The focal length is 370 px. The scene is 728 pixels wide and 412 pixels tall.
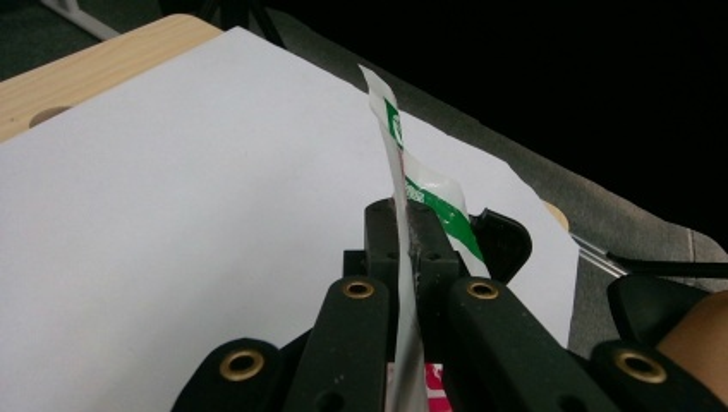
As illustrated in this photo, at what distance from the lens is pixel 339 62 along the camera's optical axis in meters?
1.632

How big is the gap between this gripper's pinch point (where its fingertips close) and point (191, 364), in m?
0.210

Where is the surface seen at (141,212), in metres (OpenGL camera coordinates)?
(-0.184, -0.005, -0.307)

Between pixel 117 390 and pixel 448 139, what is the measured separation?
0.391 meters

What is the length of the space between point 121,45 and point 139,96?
5.13 inches

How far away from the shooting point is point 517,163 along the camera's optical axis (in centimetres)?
150.5

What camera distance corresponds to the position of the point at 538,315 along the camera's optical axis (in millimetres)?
336

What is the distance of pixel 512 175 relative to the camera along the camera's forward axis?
1.437 ft

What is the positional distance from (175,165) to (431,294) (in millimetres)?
326

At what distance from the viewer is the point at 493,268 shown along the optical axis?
0.616 feet

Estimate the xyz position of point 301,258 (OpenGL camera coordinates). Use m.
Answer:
(-0.053, -0.044, -0.316)

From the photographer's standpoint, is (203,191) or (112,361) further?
(203,191)

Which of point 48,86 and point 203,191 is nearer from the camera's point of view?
point 203,191

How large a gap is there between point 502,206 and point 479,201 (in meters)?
0.026

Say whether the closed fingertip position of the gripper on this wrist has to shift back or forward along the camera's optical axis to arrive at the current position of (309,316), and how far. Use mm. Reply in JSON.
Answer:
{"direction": "forward", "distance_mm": 175}

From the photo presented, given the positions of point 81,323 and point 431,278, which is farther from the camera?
point 81,323

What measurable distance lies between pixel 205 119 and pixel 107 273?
18.1 centimetres

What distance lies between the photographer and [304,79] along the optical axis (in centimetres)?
46.1

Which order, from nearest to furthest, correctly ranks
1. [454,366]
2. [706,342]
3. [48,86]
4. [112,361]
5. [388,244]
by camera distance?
[454,366] → [388,244] → [112,361] → [706,342] → [48,86]

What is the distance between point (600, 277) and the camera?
1.243m

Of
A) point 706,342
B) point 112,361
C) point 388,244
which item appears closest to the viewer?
point 388,244

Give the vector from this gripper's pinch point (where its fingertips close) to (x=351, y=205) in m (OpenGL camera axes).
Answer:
(-0.022, 0.008, -0.249)

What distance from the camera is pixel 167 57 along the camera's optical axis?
461 mm

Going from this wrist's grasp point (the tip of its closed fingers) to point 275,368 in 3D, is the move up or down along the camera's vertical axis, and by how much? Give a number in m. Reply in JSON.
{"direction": "down", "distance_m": 0.017}

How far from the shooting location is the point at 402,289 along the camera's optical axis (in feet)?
0.272

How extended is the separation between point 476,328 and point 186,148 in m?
0.359

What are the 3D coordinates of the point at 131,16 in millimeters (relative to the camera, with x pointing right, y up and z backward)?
(-1001, 816, -1588)
